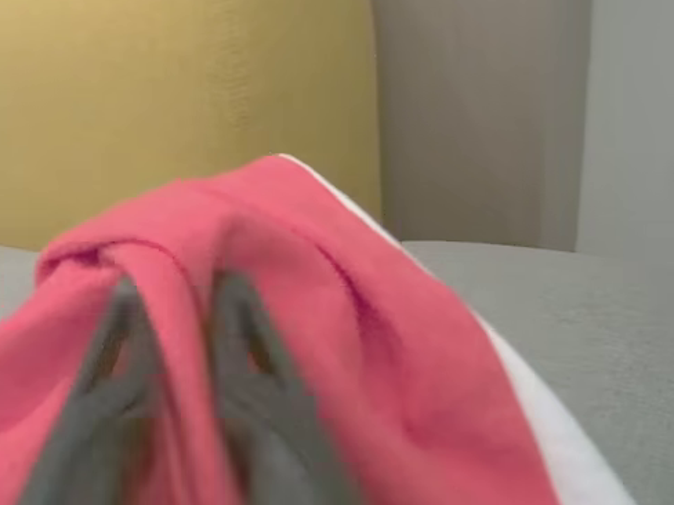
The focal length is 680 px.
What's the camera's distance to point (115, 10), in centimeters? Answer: ~62.0 cm
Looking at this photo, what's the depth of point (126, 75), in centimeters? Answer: ~63.4 cm
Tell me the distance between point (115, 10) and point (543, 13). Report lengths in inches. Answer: ~17.7 in
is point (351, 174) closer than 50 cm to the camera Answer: No
